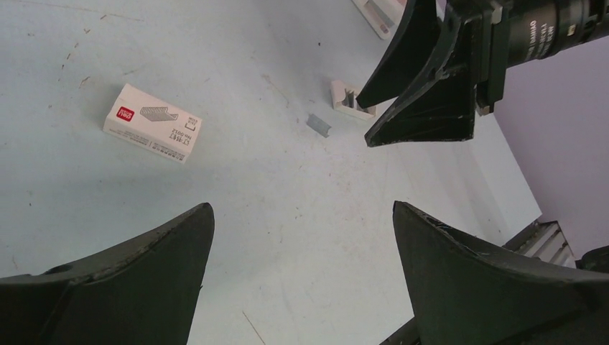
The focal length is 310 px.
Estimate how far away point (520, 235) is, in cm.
54.0
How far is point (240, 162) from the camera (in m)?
0.253
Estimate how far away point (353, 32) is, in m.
0.444
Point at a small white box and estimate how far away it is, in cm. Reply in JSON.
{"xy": [144, 120], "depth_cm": 20.1}
